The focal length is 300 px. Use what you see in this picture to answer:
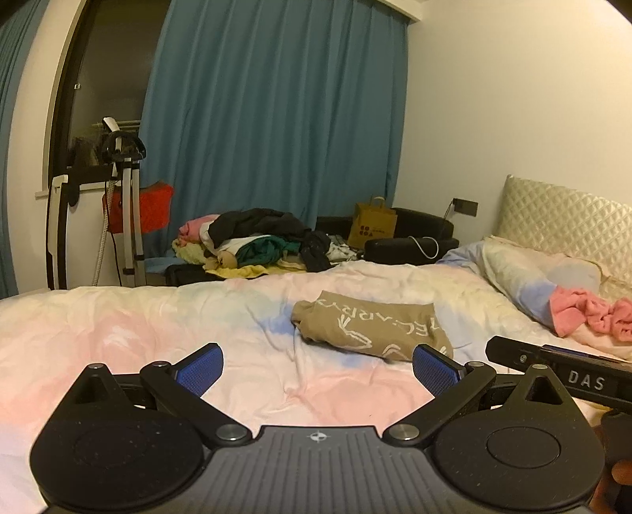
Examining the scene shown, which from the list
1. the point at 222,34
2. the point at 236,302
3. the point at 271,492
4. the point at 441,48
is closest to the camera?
the point at 271,492

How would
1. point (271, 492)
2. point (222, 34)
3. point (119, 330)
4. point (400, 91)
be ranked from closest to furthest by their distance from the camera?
point (271, 492), point (119, 330), point (222, 34), point (400, 91)

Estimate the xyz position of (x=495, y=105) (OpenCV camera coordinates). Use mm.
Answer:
(995, -980, 1252)

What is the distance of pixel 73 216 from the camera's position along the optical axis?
1212 millimetres

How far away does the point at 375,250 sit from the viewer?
138.0 cm

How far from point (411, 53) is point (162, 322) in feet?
7.60

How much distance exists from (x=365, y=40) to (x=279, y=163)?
1204 millimetres

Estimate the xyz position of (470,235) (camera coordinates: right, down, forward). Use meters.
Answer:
(0.883, -0.253, 1.576)

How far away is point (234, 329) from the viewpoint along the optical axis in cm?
57.7

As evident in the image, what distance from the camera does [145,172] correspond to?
1.32 meters

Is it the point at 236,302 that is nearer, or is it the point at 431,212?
the point at 236,302

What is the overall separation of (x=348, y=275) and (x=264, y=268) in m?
0.58

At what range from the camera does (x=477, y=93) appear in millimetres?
1327

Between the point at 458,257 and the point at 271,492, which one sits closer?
the point at 271,492

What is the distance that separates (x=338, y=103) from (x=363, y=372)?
1.81 metres

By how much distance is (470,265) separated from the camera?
3.745 ft

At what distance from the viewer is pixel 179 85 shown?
4.048ft

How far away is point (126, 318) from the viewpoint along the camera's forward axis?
0.54 meters

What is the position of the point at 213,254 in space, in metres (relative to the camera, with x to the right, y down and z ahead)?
(-0.503, -0.113, 1.329)

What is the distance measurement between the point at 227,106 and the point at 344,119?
31.07 inches

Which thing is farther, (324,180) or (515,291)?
(324,180)

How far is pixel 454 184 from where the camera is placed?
161.1cm

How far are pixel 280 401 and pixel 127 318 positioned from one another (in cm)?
38.7
